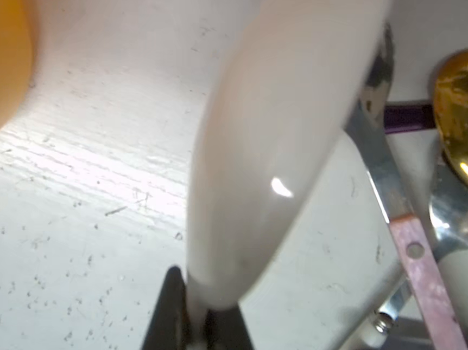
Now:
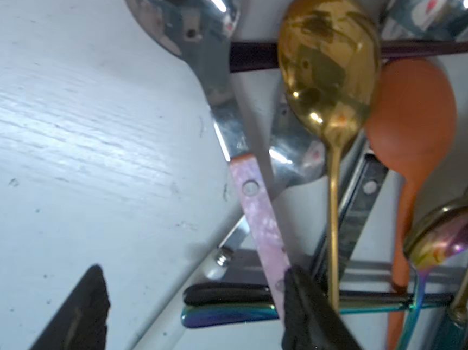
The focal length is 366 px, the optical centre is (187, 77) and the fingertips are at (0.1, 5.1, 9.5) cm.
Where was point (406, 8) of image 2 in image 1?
out of view
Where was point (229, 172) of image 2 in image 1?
[387, 233]
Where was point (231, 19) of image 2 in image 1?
[386, 84]
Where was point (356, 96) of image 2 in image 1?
out of view
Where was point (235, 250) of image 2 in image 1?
[394, 317]
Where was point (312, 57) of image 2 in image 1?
[467, 116]
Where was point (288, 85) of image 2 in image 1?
[444, 145]
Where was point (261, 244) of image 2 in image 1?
[429, 311]
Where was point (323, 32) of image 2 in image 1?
out of view
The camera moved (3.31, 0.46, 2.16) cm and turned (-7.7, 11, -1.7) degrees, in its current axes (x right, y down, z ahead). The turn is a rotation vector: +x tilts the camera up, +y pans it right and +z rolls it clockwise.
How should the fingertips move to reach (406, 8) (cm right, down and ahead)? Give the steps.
Match in image 1: out of view, so can't triangulate
Depth ≈ 13.4 cm
Right of the camera = (x − centre x) × depth / focal length = (406 − 187) × 13.4 / 366 = 8.0 cm
Down from the camera = (y − centre y) × depth / focal length = (8 − 77) × 13.4 / 366 = -2.5 cm
From the fingertips = (right, down, depth) − fingertips = (8.0, -2.5, 13.4) − (0.1, 5.1, 9.5) = (7.9, -7.6, 3.9) cm
Between the fingers? no
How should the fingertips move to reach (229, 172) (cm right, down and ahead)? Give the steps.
Match in image 1: (387, 233)
Lens distortion: small
Corrected for the turn = (387, 233) rotated by (7.7, -11, 1.7) degrees = (294, 172)
Shift in x = 294 − 229 = 65 px
Pixels from centre = 294 − 187 = 107 px
Depth = (focal length × move right − pixels from centre × move ahead) / shift = (366 × 3.31 − 107 × 2.16) / 65 = (1211.46 − 231.12) / 65 = 980.34 / 65 = 15.1 cm
Right of the camera ≈ 1.7 cm
Down from the camera ≈ 3.7 cm
From the fingertips = (right, down, depth) − fingertips = (1.7, 3.7, 15.1) − (0.1, 5.1, 9.5) = (1.6, -1.4, 5.6) cm
Between the fingers? no
